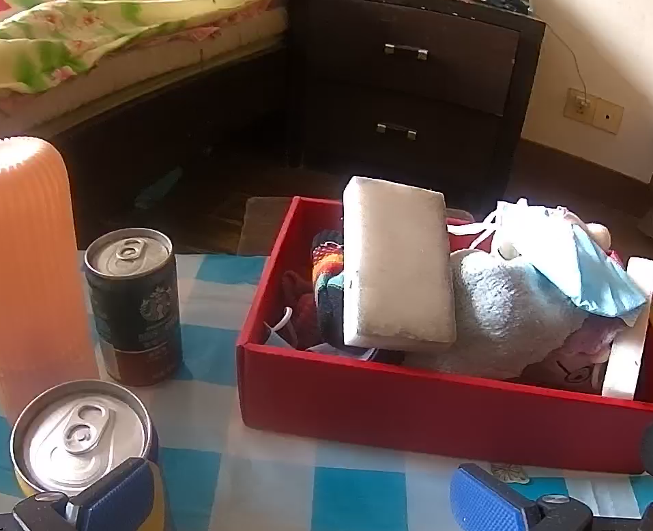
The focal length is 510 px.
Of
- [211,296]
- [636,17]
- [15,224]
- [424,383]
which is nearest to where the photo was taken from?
[15,224]

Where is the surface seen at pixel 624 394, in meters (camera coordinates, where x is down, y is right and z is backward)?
(0.067, 0.172, -0.250)

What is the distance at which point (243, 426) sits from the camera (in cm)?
29.8

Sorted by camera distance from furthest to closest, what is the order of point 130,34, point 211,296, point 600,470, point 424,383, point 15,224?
point 130,34 > point 211,296 > point 600,470 > point 424,383 > point 15,224

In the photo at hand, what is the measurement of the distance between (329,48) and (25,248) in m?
1.02

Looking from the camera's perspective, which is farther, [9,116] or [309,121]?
[309,121]

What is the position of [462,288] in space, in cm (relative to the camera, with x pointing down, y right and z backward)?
(1.1, 7.6, -27.7)

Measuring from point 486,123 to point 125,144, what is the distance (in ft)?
2.38

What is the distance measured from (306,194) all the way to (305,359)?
0.92 metres

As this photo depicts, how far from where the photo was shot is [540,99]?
51.33 inches

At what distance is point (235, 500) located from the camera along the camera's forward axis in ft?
0.83

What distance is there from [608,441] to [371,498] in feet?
0.50

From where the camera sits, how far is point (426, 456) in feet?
0.96

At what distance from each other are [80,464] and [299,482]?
0.15 meters

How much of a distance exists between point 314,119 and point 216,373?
0.94 meters

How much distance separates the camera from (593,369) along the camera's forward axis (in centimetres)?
27.8

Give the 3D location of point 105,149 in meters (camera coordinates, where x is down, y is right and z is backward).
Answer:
(-0.169, -0.298, -0.644)

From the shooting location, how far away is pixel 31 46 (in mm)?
458

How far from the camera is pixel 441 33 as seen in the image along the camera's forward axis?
0.96 meters

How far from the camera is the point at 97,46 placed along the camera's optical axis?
21.84 inches

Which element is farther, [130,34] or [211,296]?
[130,34]

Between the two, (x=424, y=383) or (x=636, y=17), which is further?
(x=636, y=17)

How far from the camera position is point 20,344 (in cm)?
18.7
